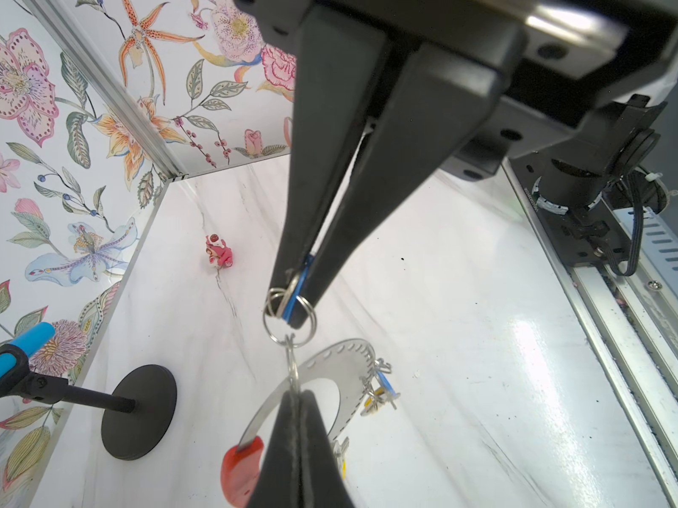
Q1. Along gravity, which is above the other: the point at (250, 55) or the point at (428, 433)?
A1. point at (250, 55)

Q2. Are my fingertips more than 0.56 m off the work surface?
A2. No.

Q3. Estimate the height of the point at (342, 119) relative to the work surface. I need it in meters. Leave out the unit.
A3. 0.341

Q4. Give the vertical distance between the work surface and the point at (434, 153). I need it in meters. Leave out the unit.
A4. 0.331

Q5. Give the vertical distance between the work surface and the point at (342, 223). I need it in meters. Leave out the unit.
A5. 0.322

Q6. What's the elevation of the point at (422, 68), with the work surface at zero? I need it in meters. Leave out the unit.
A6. 0.346

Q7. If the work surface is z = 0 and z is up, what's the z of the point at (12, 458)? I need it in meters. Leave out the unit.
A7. 0.017

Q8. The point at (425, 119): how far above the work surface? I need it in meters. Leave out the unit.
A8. 0.338

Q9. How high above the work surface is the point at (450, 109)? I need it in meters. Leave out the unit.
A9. 0.338

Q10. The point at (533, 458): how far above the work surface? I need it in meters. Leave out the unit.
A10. 0.000

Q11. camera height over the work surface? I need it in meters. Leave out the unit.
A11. 0.378

